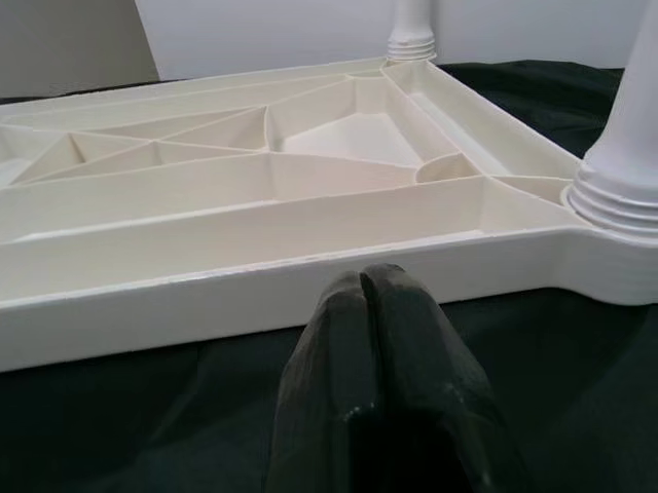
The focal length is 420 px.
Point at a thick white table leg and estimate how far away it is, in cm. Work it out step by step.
Position in the image: (412, 38)
Edge pixels: (393, 30), (432, 30)
Apparent size = 432 - 393 = 39 px
True size ≈ 4.1 cm
Depth = focal length · true size / apparent size = 420 · 4.1 / 39 = 44.2 cm
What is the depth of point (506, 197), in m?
0.186
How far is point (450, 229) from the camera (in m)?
0.202
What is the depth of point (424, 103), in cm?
38.3
